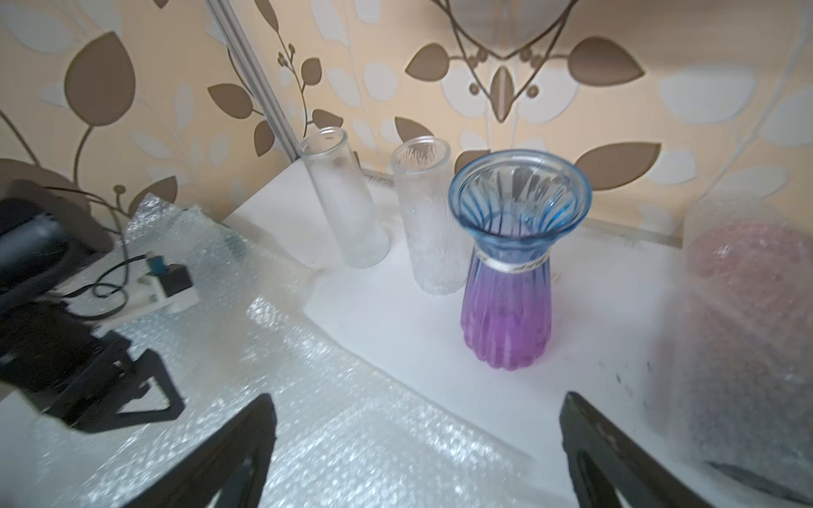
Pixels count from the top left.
For the crinkled bubble wrap at (371, 447) versus the vase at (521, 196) in the camera frame, the vertical direction is down.
To avoid the crinkled bubble wrap at (371, 447), the gripper should sidestep right.
In image coordinates, the gripper lies on the following side of the vase: left.
